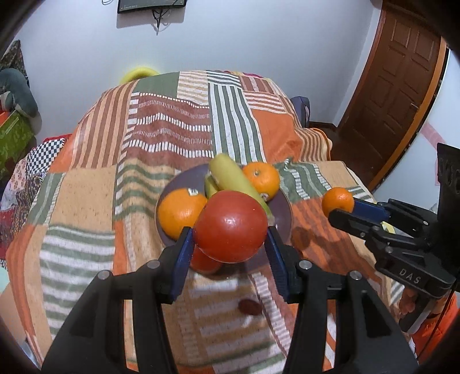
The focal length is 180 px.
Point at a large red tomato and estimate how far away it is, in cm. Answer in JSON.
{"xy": [230, 227], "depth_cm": 9.7}
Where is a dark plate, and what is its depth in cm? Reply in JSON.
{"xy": [192, 178], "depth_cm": 27.3}
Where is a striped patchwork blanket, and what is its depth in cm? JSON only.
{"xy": [151, 129], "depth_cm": 30.5}
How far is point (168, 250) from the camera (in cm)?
8.9
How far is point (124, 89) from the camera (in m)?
0.32
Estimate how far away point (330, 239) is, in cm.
23.4
